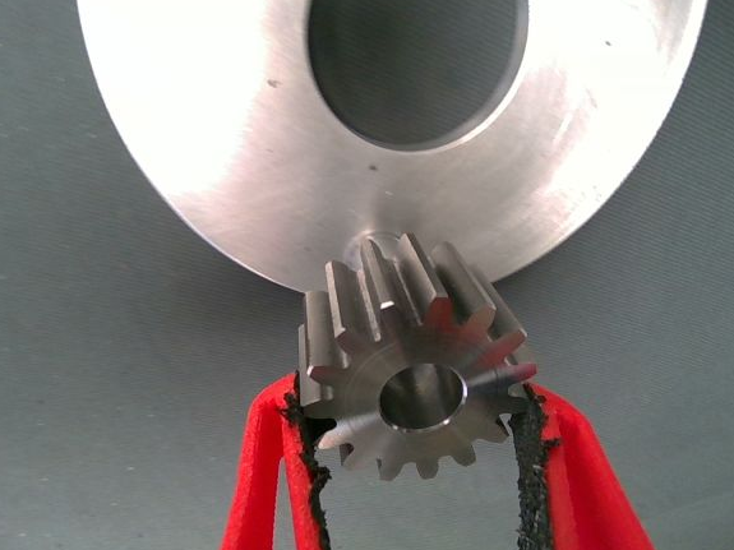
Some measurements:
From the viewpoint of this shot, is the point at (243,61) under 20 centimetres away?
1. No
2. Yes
2.
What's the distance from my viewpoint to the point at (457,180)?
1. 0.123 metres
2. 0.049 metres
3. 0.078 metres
1.
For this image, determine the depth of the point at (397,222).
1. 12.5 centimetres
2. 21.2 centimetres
1.
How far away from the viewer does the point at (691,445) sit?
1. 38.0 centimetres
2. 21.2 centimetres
2.
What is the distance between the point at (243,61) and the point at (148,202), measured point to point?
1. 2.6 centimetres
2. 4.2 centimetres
2.
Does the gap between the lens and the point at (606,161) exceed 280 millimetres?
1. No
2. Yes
1.
